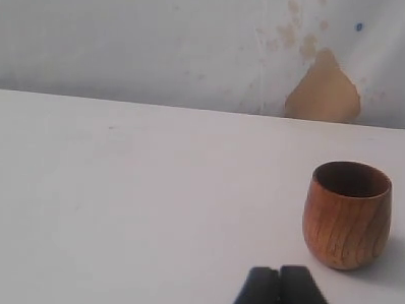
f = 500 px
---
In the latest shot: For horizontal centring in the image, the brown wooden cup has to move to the left.
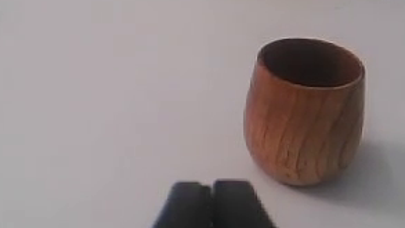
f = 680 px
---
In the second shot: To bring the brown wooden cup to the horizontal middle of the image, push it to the left.
